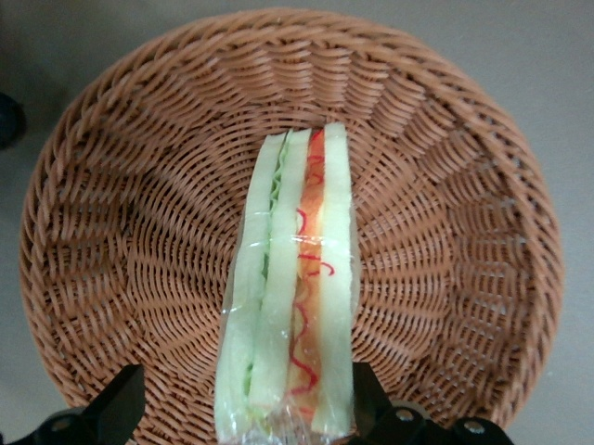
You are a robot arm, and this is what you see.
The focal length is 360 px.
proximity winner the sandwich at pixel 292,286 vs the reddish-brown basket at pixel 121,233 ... the sandwich
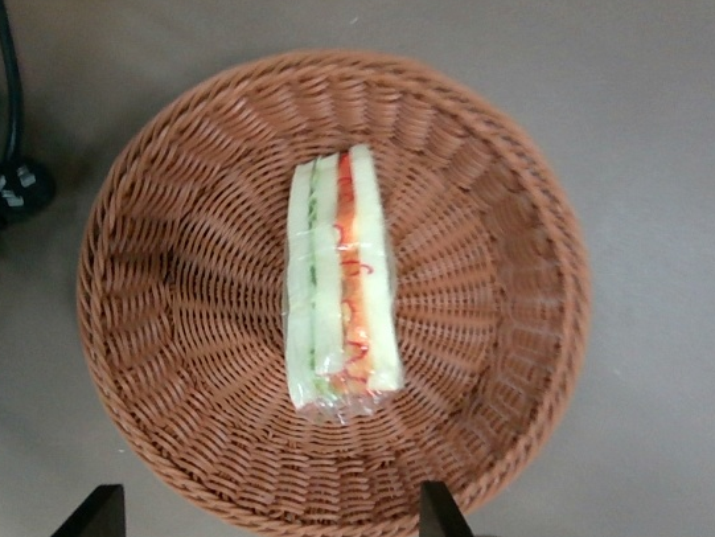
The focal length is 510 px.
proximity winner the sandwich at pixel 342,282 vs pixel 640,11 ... the sandwich at pixel 342,282
